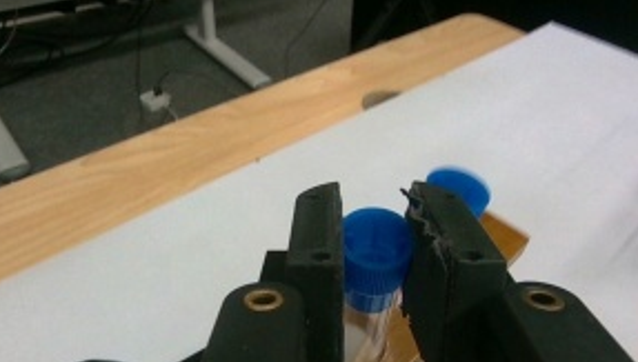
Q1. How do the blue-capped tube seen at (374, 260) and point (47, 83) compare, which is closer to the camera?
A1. The blue-capped tube seen at (374, 260)

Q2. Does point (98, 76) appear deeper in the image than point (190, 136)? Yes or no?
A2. Yes

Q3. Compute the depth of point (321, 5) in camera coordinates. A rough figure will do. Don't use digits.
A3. Two hundred seventeen centimetres

